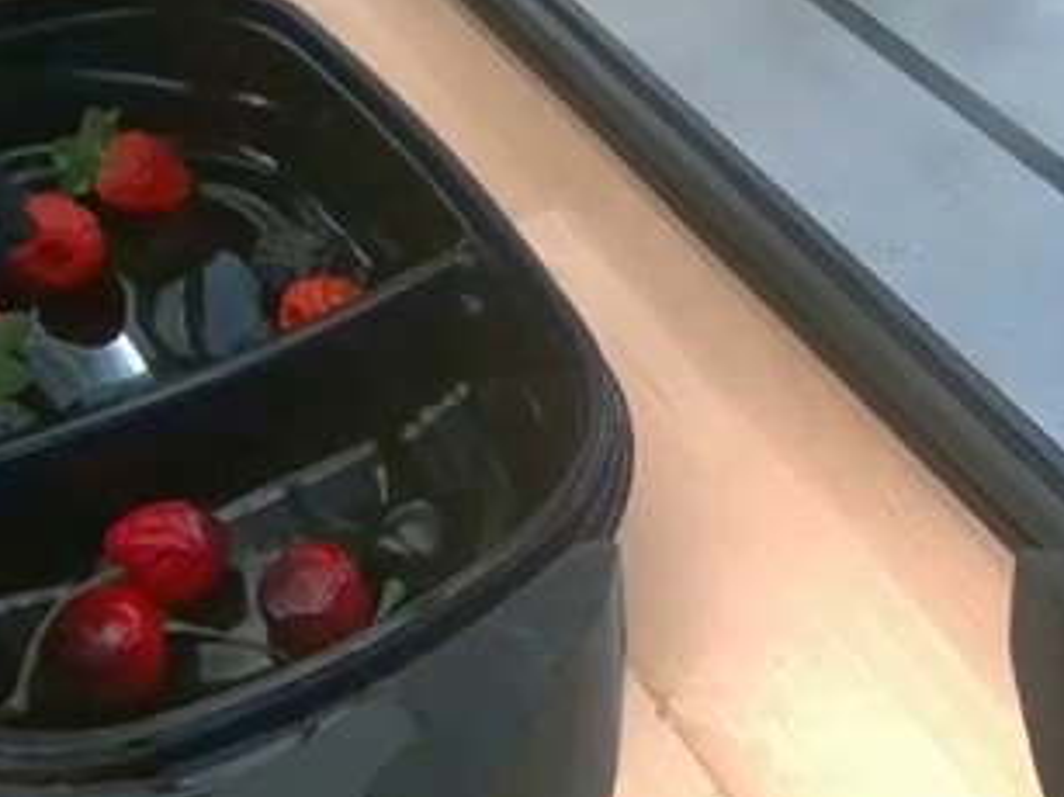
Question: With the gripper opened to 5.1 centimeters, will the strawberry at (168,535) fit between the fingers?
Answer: Yes.

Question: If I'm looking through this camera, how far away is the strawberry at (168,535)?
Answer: ~23.9 centimeters.

